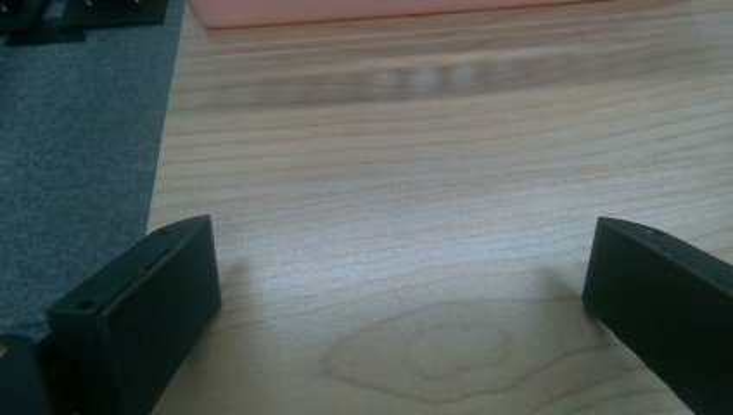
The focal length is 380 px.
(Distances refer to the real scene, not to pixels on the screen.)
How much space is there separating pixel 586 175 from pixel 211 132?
0.389ft

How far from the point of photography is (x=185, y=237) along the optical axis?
0.239 ft

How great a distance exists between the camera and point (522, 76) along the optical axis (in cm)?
13.2

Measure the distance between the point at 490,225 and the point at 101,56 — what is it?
120.3 centimetres

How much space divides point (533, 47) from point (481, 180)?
0.063 meters

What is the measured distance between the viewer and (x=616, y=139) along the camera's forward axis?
4.71 inches

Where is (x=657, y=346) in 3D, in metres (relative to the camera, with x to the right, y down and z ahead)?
(0.054, 0.026, 0.069)

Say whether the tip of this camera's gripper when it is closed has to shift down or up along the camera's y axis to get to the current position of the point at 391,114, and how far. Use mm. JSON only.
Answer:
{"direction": "up", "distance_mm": 38}

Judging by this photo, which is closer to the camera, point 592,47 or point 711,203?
point 711,203

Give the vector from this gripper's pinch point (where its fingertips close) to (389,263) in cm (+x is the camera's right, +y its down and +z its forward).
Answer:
(-0.3, 0.8, -1.2)

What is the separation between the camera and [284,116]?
0.407ft

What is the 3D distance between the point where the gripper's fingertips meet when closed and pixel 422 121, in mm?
38

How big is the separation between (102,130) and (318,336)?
1003 mm

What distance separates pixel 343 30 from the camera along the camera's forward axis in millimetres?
142

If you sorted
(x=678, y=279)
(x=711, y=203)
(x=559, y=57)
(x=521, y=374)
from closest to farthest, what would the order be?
(x=678, y=279), (x=521, y=374), (x=711, y=203), (x=559, y=57)

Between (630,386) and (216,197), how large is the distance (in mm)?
118

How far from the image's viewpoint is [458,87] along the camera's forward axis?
0.425 feet

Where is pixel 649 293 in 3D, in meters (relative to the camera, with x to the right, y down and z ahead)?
(0.053, 0.016, 0.070)

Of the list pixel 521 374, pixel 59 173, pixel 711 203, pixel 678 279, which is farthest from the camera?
pixel 59 173

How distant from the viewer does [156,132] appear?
0.862 m

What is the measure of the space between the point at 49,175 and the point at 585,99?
40.61 inches

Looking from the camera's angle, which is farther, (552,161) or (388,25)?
(388,25)

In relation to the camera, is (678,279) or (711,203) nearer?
(678,279)

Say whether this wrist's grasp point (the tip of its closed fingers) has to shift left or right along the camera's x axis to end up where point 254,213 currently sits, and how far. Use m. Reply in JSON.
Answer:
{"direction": "left", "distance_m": 0.042}

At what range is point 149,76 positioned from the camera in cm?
93.9

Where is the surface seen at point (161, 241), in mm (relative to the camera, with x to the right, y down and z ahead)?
(-39, 6, 71)

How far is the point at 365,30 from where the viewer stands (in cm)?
14.2
